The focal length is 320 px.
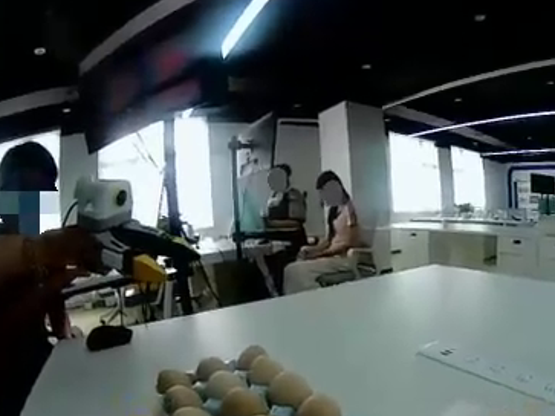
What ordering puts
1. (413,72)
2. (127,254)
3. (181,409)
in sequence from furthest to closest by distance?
(413,72) → (127,254) → (181,409)

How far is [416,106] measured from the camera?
478.1 cm

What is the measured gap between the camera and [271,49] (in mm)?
3255

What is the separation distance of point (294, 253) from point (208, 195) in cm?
256.3

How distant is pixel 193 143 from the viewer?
15.368 feet

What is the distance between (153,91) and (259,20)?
7.930 feet

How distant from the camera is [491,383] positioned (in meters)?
0.270

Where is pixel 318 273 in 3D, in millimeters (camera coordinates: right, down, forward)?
(277, 437, 2125)

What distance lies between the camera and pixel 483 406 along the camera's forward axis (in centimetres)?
23.4

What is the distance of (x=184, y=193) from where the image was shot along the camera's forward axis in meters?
4.550

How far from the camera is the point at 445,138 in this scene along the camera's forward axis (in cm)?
578.3

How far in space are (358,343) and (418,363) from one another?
11.2cm

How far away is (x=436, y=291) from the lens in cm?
70.0

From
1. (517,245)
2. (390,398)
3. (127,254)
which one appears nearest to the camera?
(390,398)

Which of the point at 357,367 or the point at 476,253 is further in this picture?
the point at 476,253

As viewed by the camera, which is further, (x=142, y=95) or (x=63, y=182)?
(x=63, y=182)

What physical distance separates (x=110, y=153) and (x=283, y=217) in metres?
2.851

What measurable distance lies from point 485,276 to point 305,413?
820mm

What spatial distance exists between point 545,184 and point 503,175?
1.525 meters

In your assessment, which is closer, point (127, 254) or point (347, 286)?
point (127, 254)

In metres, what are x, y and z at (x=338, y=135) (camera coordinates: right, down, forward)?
(0.852, -1.077, 4.557)

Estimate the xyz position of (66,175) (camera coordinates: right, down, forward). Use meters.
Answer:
(-2.956, -0.623, 3.812)

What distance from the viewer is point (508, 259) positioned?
210.1 cm
